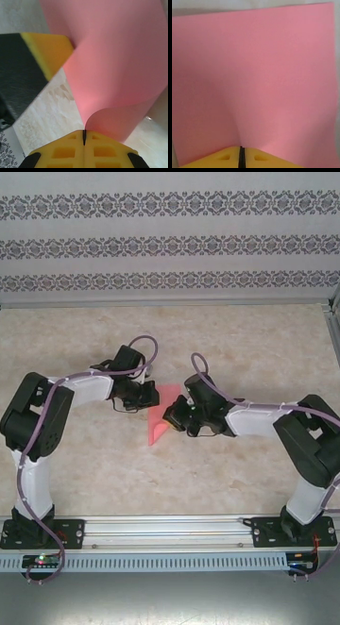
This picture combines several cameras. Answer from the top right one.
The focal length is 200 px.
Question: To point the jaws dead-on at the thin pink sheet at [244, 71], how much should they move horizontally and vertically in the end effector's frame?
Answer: 0.001 metres right, 0.038 metres up

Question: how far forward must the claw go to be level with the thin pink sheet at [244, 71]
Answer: approximately 0.012 metres

